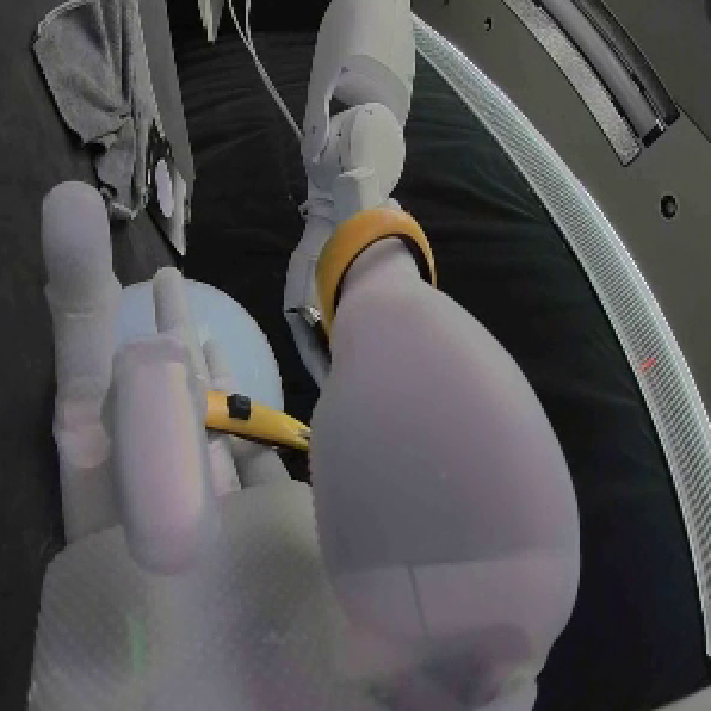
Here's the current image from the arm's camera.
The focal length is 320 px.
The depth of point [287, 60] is 171.6 centimeters.
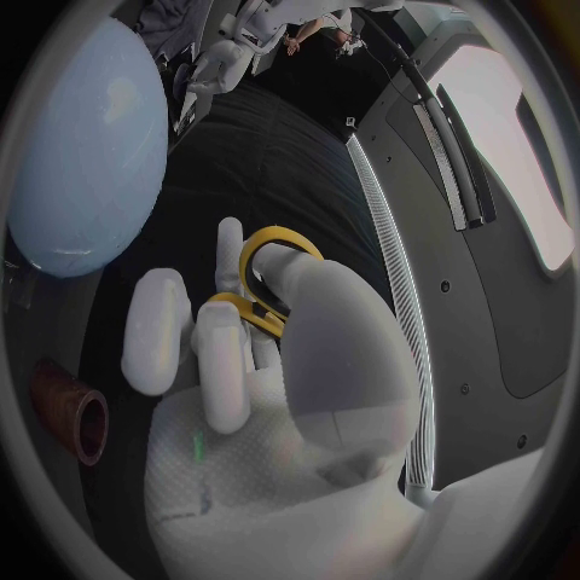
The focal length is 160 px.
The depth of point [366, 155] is 181.4 centimeters.
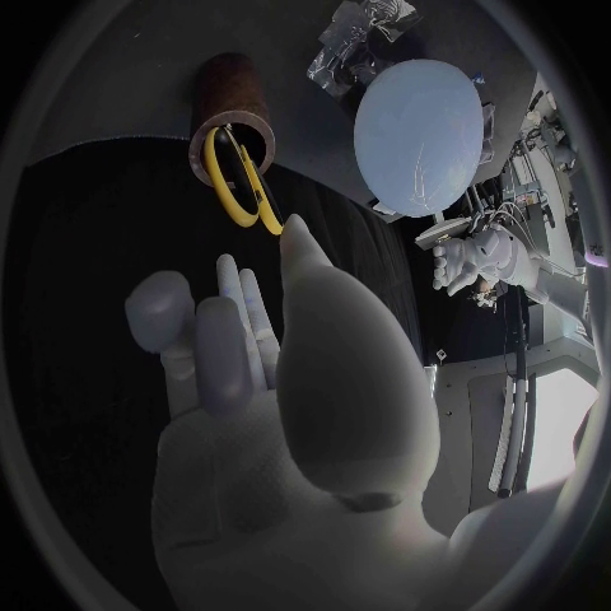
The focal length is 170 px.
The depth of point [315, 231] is 80.9 centimeters.
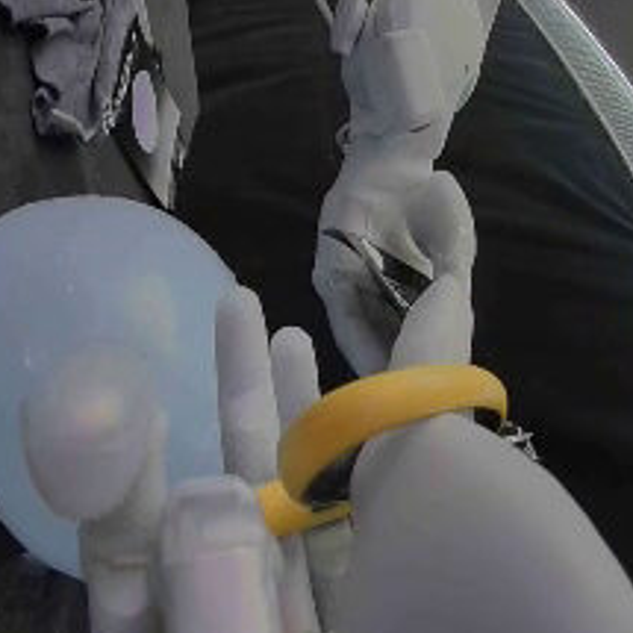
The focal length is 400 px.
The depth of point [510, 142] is 133.7 centimeters.
